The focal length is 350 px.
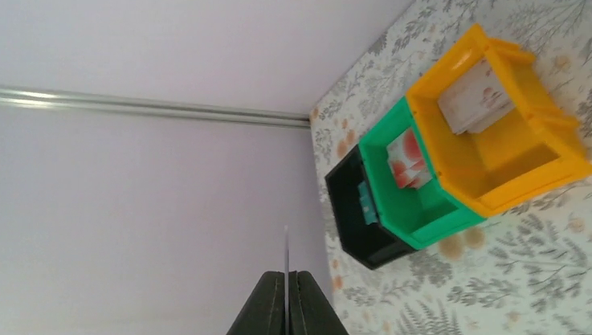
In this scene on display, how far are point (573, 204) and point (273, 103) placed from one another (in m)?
0.62

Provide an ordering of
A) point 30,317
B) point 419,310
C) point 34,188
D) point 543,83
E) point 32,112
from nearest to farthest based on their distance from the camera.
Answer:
point 543,83 → point 419,310 → point 30,317 → point 34,188 → point 32,112

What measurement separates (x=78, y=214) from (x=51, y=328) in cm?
20.0

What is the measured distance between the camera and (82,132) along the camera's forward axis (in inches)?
27.67

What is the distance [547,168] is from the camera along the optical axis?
33.3 centimetres

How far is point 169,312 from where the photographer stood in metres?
0.66

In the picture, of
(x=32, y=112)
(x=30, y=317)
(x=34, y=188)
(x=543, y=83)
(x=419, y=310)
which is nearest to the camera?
(x=543, y=83)

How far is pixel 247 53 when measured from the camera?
0.65 metres

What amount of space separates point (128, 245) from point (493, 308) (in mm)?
621

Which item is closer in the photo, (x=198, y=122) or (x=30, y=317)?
(x=30, y=317)

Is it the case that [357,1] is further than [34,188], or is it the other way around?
[34,188]

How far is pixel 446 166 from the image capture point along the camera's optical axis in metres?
0.41

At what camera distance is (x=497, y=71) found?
1.141ft

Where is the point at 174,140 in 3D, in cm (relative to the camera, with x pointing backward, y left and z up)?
(-77.8, 27.7, 6.2)

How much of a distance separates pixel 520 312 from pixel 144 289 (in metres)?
0.61

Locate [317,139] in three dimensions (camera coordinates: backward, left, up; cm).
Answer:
(-85.4, -5.3, 6.9)

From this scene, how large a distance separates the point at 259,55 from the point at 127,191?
0.39 m

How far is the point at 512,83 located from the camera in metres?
0.33

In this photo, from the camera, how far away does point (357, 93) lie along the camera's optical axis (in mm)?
703

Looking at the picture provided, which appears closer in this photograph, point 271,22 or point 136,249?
point 271,22

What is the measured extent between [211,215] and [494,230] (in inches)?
21.32

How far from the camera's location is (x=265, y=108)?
33.88 inches

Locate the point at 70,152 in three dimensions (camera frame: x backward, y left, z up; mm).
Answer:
(-680, 458, 31)
